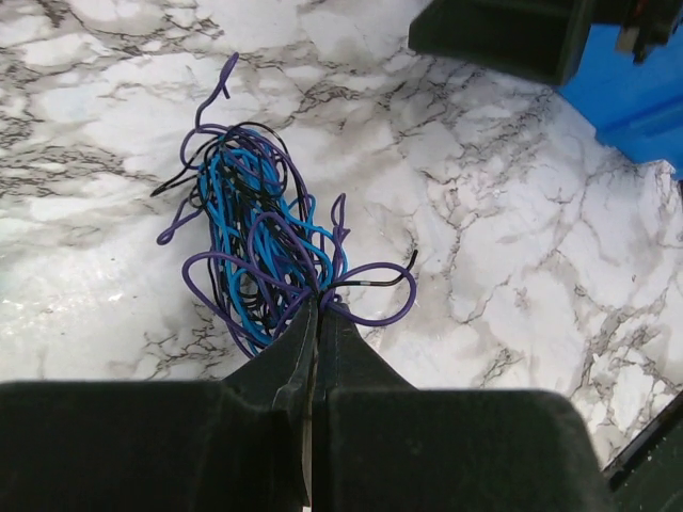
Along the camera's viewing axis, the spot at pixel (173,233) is 7.7 in out.
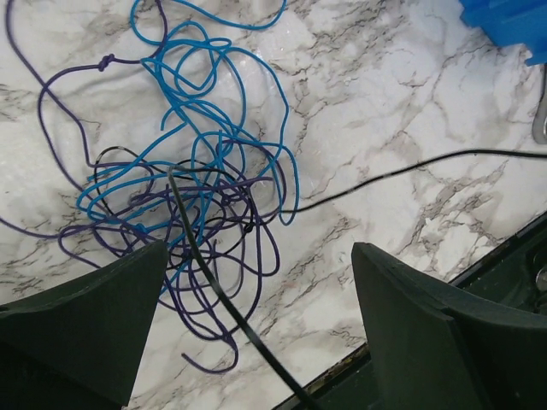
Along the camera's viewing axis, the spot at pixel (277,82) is 9.2 in out.
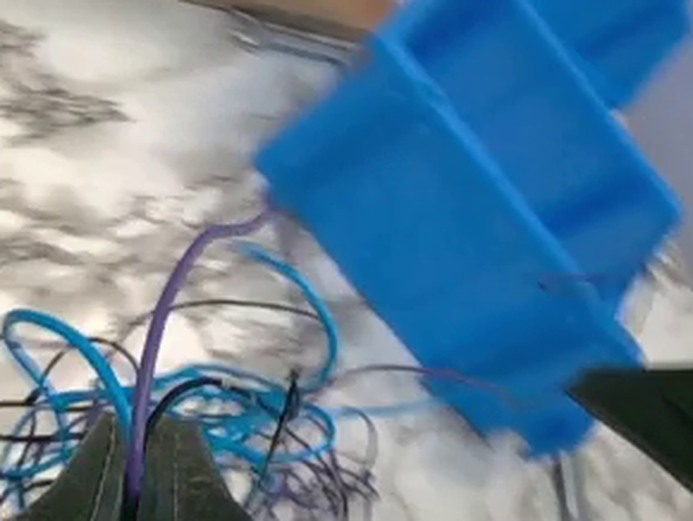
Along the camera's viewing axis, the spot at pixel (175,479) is 4.2 in out.
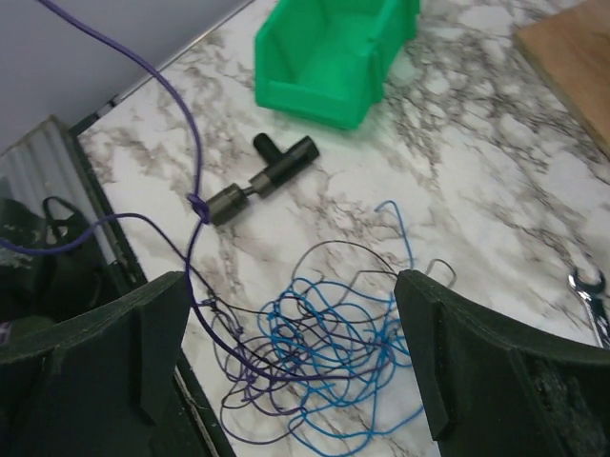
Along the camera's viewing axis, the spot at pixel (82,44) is 19.2 in out.
